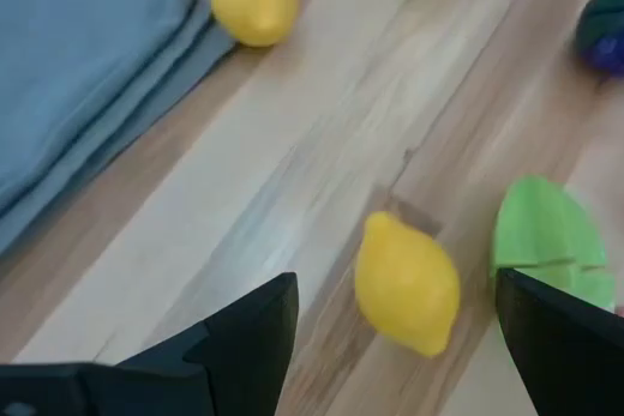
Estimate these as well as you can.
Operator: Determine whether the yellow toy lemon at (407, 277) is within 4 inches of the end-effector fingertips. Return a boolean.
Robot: True
